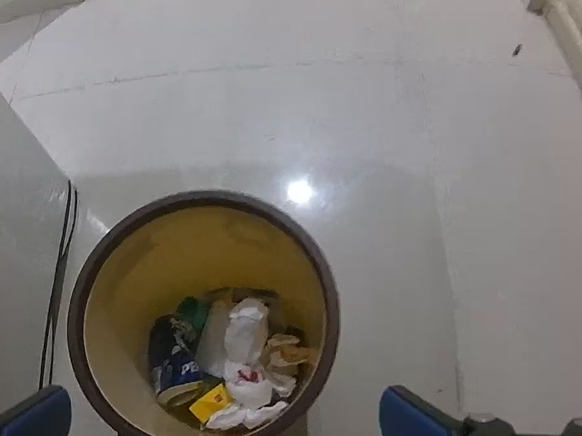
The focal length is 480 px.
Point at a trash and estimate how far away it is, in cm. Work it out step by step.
Location: (178, 378)
Edge pixels: (165, 315), (182, 404)
Span in pixels = √((182 − 165)² + (404 − 315)²) = 91 px
Physical span ≈ 11.0 cm
Depth = focal length × physical span / span in pixels = 480 × 11.0 / 91 = 58.0 cm
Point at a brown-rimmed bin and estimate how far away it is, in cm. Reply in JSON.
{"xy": [178, 247], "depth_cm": 52.7}
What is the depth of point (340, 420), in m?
0.615
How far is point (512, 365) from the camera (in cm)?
60.3
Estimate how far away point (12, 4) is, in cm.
96.8
